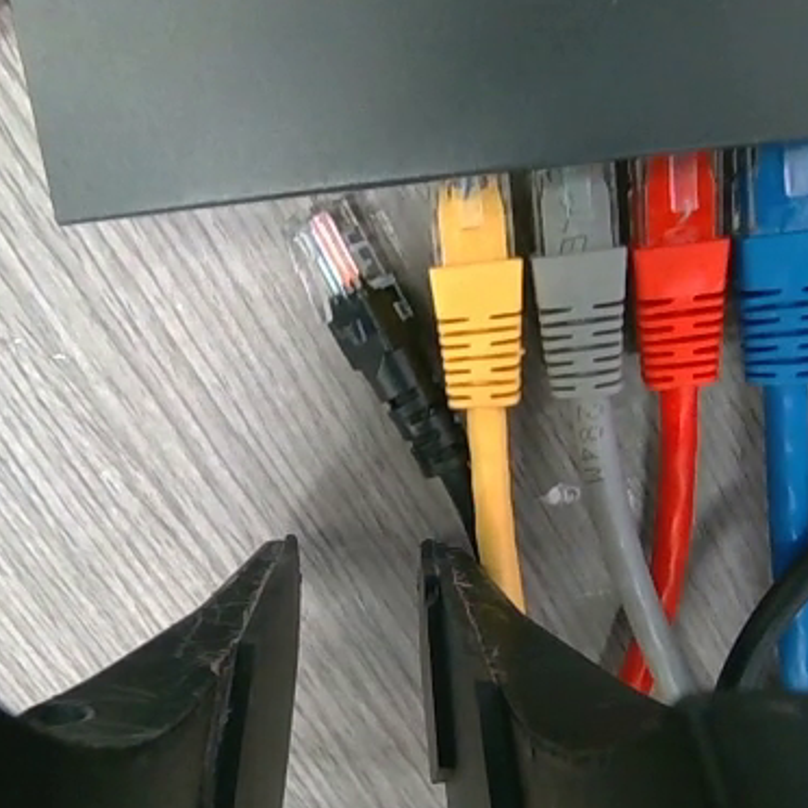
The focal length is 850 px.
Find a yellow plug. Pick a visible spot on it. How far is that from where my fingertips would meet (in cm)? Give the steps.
Where the fingertips would meet: pixel (363, 562), depth: about 14.9 cm
Yellow plug: pixel (478, 296), depth: about 12.2 cm
Ahead = object depth - fingertip depth = 12.2 - 14.9 = -2.7 cm
Right of the fingertips: about 1.7 cm
Down from the fingertips: about -4.1 cm
Straight-line distance = sqrt(ahead^2 + right^2 + down^2) = sqrt((-2.7)^2 + 1.7^2 + (-4.1)^2) = 5.2 cm
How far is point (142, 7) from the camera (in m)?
0.107
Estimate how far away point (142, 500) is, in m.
0.158
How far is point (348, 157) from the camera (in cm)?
11.1
